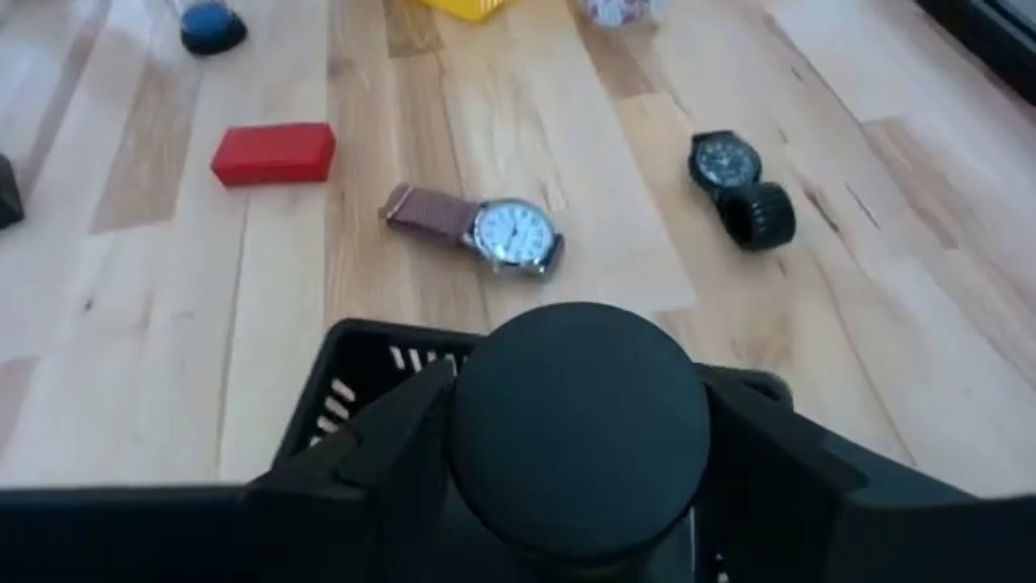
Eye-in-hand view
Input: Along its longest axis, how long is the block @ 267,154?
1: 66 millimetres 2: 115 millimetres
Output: 1
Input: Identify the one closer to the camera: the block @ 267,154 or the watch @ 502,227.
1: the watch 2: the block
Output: 1
